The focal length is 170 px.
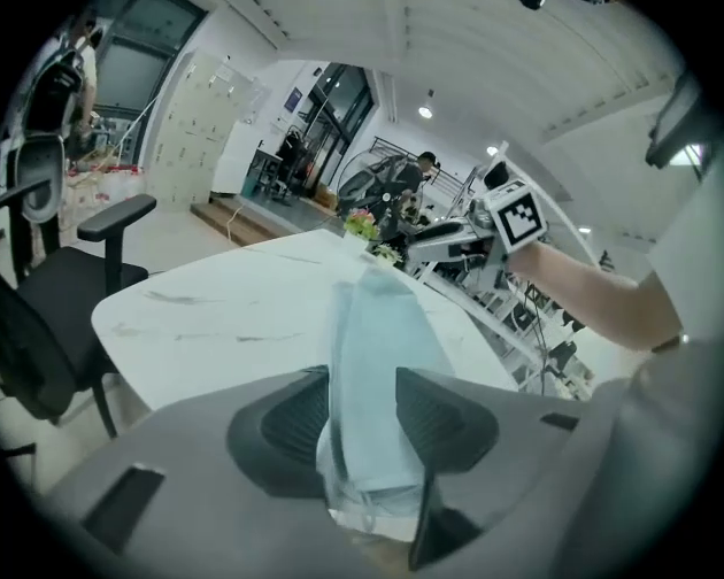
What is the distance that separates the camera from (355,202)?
1.303 m

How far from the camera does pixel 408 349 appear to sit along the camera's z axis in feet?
0.852

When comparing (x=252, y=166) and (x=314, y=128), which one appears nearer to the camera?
(x=252, y=166)

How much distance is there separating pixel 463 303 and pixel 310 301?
1.587m

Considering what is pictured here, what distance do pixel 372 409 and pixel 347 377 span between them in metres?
0.041

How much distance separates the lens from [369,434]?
127 millimetres

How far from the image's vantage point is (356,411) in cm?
14.2

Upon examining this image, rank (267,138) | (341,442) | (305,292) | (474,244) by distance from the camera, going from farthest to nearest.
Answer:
(267,138)
(305,292)
(474,244)
(341,442)

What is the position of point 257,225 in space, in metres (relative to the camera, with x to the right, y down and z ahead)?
(-1.254, -0.769, 1.837)

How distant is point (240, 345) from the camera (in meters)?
0.138

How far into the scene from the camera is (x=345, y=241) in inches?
20.03

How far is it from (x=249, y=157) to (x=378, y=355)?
3.141 metres

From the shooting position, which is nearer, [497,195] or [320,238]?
[497,195]

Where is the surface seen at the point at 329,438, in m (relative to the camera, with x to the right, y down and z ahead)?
(-0.026, 0.119, 0.113)

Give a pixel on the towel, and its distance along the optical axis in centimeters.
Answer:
(379, 340), 24.6 centimeters

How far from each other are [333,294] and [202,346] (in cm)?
20.9

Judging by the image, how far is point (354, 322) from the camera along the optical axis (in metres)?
0.256

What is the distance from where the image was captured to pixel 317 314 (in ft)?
0.775
